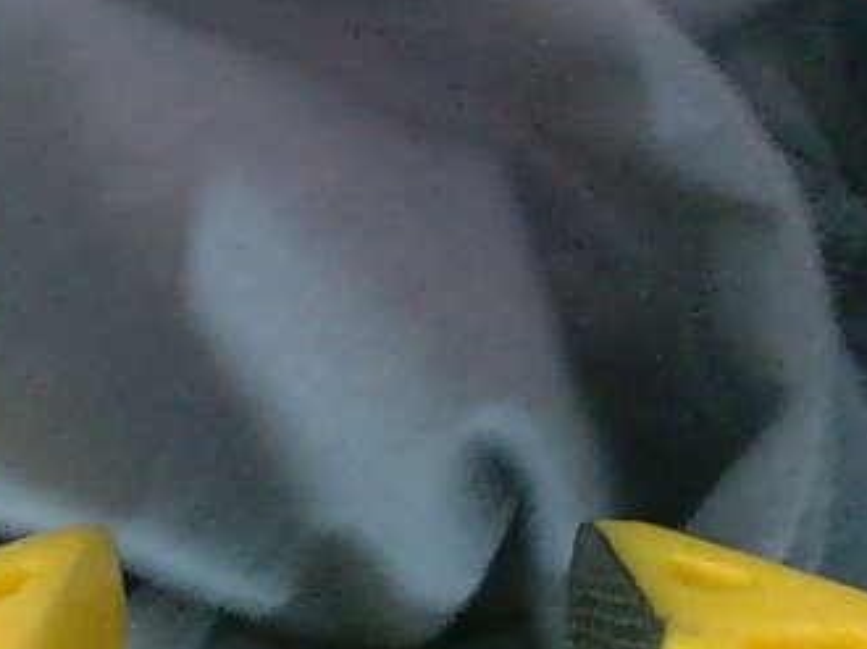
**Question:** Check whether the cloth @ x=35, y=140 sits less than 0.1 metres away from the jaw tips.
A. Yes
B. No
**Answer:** A

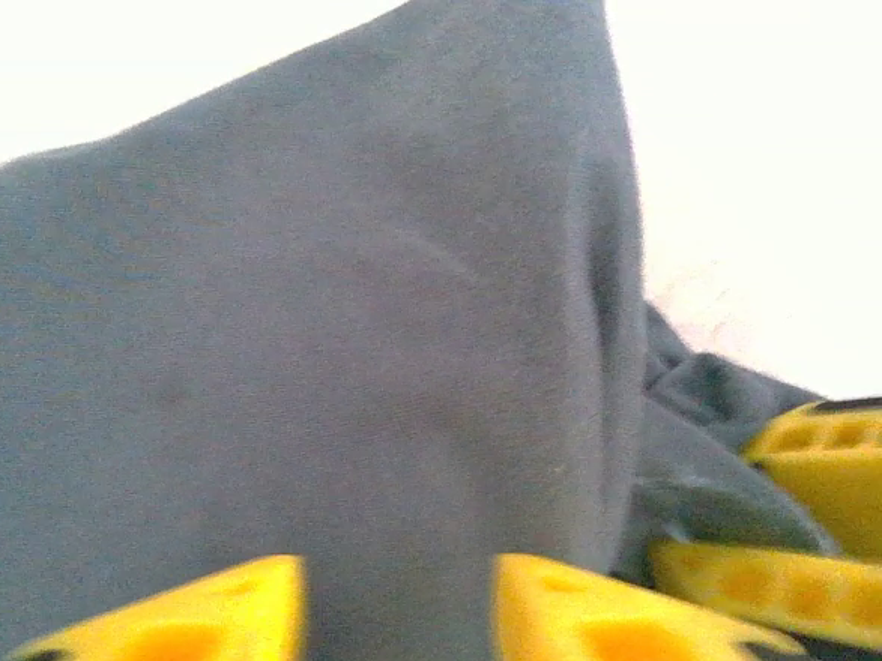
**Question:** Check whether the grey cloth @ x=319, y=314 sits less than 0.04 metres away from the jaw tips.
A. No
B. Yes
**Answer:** A

